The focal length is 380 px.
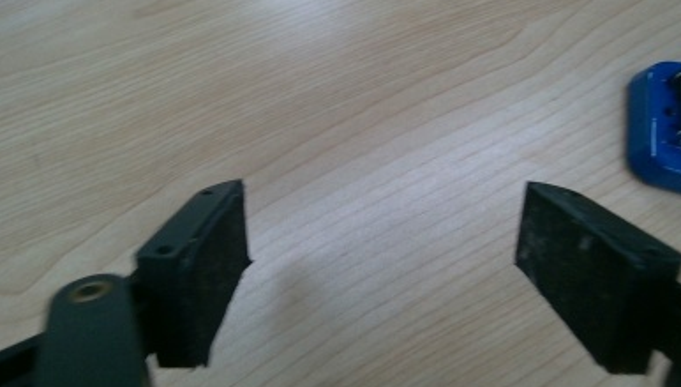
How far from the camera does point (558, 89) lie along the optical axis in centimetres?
15.4

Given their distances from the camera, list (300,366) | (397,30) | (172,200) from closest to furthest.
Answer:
1. (300,366)
2. (172,200)
3. (397,30)

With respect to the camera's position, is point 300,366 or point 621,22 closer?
point 300,366

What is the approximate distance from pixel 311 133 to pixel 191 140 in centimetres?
4.9

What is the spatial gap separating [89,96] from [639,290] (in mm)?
201

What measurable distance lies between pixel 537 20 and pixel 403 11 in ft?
0.194

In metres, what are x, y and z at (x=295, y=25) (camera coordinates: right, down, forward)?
(-0.020, -0.076, 0.175)

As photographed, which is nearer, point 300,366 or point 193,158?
point 300,366

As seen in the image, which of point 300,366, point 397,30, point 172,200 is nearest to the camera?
point 300,366

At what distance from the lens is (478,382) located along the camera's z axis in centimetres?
11.7

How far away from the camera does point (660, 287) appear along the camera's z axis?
0.063 m

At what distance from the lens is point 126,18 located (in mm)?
184

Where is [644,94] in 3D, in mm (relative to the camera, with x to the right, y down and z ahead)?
(115, -37, 143)

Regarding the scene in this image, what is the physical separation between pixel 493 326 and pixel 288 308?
0.222 feet

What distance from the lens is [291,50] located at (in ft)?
0.559

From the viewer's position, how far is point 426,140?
0.149m

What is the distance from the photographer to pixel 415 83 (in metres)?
0.159

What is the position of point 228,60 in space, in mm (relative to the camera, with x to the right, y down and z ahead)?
(-50, -59, 170)

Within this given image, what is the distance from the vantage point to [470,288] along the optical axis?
12.7 centimetres

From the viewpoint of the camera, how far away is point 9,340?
5.20 inches

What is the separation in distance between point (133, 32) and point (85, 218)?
0.091 meters

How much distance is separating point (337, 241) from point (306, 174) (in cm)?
2.9
